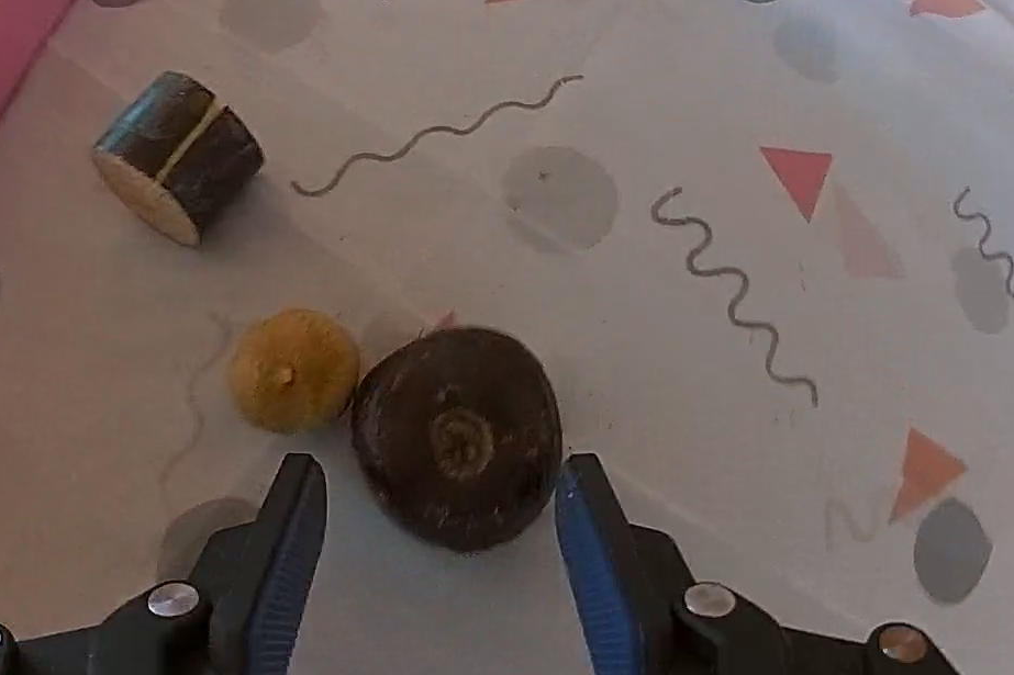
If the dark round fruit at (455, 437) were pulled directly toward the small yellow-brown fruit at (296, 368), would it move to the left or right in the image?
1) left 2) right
1
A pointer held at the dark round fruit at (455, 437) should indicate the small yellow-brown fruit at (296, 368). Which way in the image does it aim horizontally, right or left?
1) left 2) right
1
